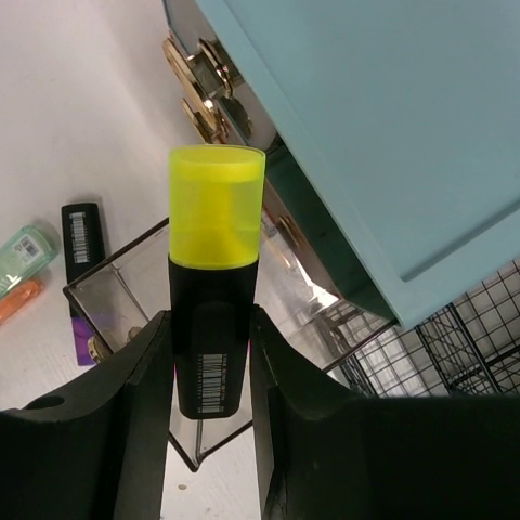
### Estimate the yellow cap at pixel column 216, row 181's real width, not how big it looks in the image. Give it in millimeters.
25mm.

